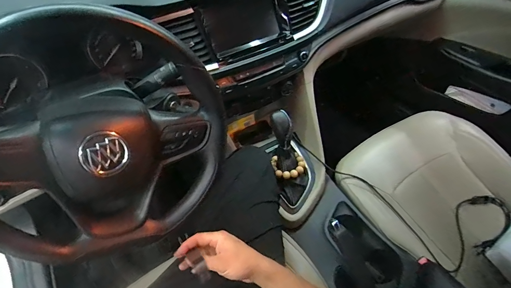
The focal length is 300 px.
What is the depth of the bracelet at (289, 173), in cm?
77.2
